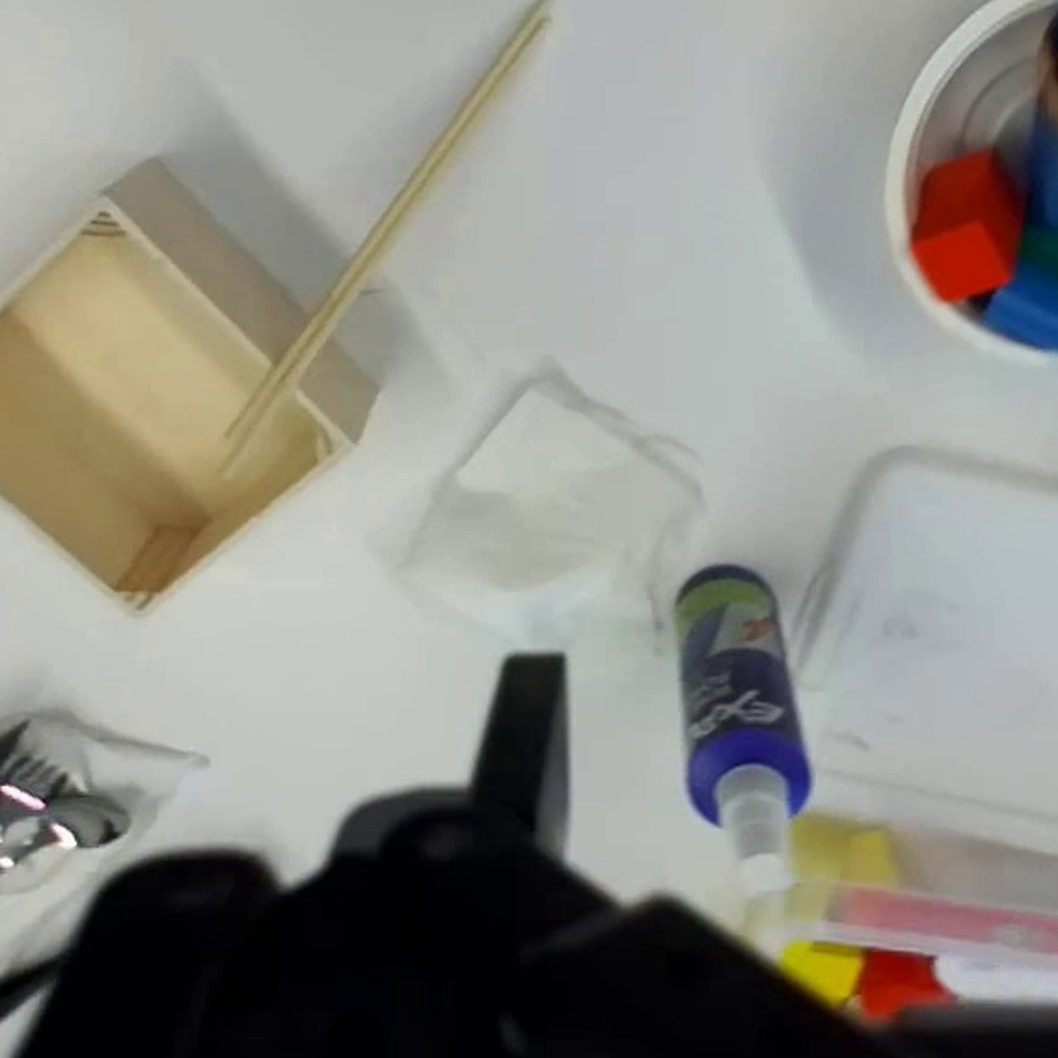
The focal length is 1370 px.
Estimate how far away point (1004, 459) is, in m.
0.622
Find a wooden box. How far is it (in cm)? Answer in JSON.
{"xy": [97, 382], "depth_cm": 58.7}
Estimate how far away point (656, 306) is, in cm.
58.2
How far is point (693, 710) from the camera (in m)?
0.566
